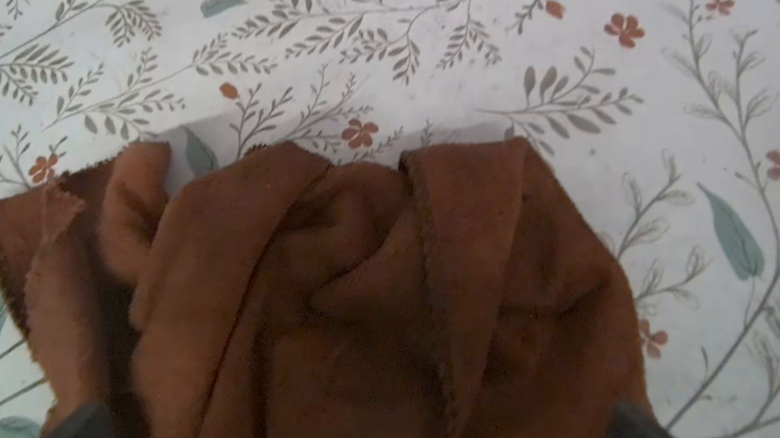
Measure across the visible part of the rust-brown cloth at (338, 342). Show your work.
Real span ≈ 18.5 cm
Edge pixels: (47, 422), (619, 266)
Span in pixels = √((619 - 47)² + (422 - 266)²) = 593 px
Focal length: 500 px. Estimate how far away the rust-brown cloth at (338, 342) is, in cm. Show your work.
Depth = focal length · real span / span in pixels = 500 · 18.5 / 593 = 15.6 cm
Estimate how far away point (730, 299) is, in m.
0.178
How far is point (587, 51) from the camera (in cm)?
22.4
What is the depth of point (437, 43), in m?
0.231
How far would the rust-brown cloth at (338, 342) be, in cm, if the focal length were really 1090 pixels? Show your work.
Depth = focal length · real span / span in pixels = 1090 · 18.5 / 593 = 34.0 cm
